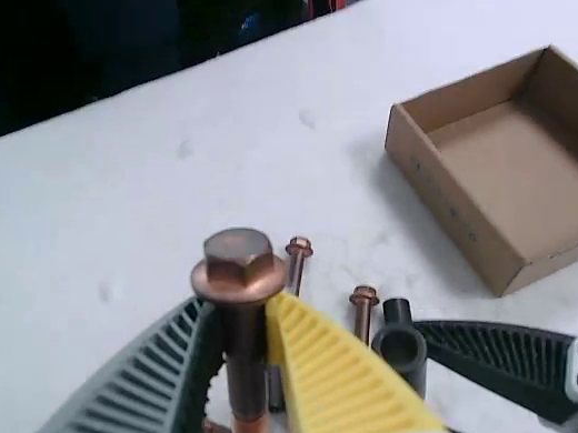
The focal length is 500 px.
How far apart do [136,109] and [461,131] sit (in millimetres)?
321

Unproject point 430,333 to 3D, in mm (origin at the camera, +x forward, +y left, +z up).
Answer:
(184, -51, -42)

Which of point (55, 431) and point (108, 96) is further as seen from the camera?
point (108, 96)

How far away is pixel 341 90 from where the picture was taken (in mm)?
495

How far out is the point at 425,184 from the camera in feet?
1.295

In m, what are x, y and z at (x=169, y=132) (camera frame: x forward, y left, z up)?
(0.490, 0.118, 0.083)

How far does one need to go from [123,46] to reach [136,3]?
5.1 cm

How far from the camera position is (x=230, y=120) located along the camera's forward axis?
490 millimetres

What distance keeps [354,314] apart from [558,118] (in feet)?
0.847

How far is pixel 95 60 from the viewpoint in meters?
0.577

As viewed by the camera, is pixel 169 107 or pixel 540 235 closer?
pixel 540 235

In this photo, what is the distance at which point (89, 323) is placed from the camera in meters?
0.376

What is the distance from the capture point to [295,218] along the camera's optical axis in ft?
1.344

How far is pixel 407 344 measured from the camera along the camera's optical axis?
180 millimetres

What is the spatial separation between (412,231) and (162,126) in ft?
0.875

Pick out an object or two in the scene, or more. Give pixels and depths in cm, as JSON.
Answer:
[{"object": "bolt", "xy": [239, 267], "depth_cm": 10.9}]

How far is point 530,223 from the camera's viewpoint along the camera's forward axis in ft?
1.262

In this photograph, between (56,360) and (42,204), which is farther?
(42,204)
